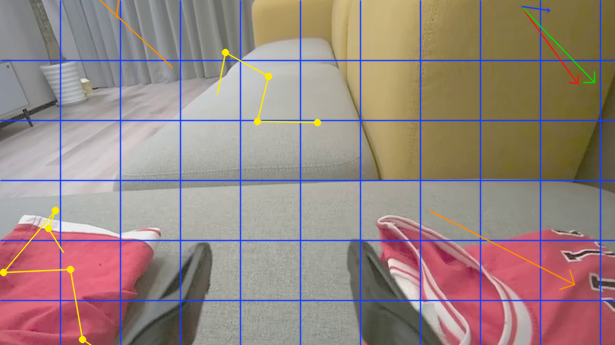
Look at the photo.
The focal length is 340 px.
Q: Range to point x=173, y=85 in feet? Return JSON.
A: {"value_ft": 11.6}
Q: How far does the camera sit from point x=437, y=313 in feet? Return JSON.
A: {"value_ft": 0.7}
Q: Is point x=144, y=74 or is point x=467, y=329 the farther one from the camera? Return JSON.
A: {"value": "point x=144, y=74"}
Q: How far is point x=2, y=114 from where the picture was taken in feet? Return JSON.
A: {"value_ft": 7.3}
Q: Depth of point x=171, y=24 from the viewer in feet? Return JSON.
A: {"value_ft": 11.9}
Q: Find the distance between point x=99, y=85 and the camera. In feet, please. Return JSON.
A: {"value_ft": 12.6}
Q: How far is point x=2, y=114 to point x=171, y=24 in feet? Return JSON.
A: {"value_ft": 6.3}
